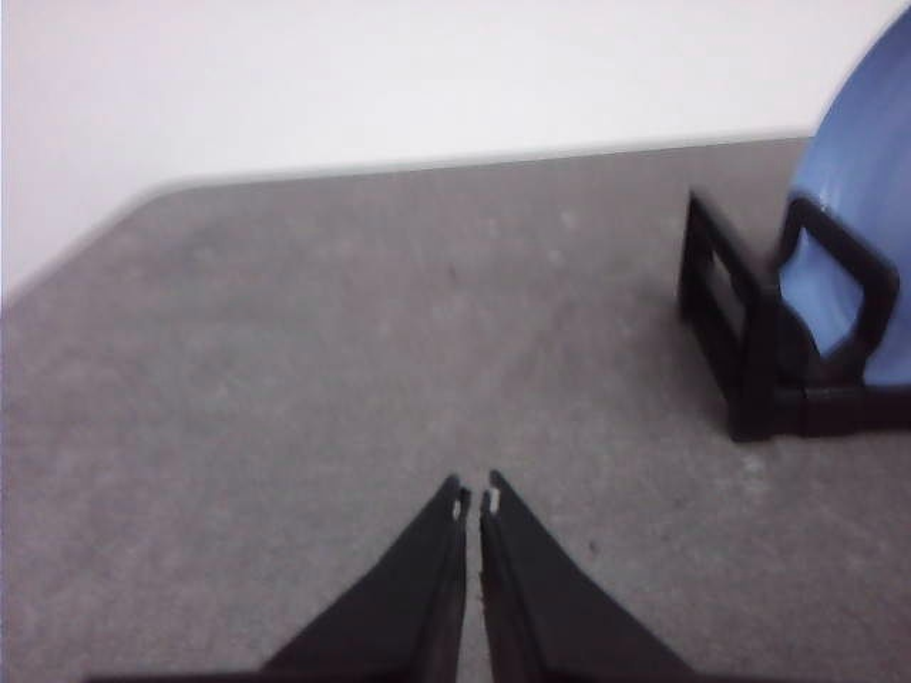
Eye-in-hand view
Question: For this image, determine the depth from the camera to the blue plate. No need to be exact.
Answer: approx. 36 centimeters

